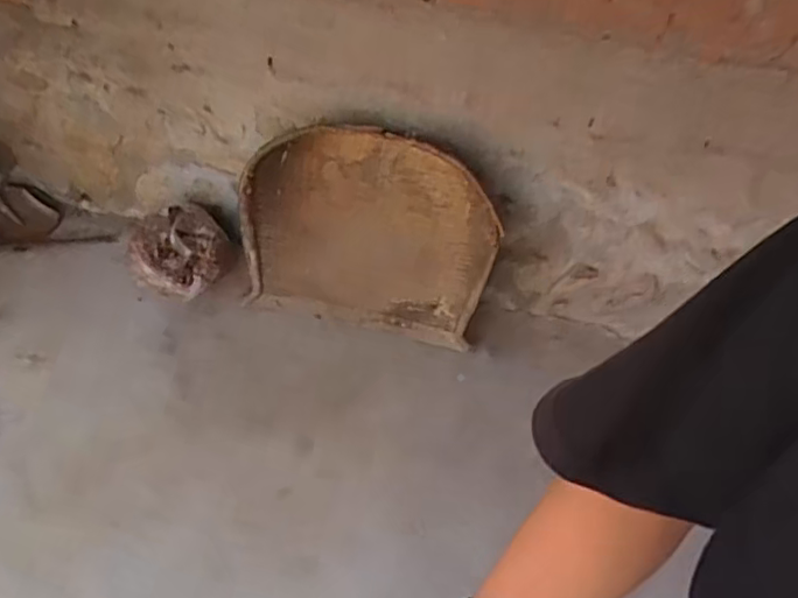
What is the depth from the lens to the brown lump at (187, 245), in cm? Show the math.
Edge pixels: (127, 251), (233, 251)
Real size across the view ≈ 26.2 cm
Size in the image = 233 - 127 = 106 px
Focal length ≈ 710 px
Depth = focal length · real size / size in the image = 710 · 26.2 / 106 = 175.5 cm
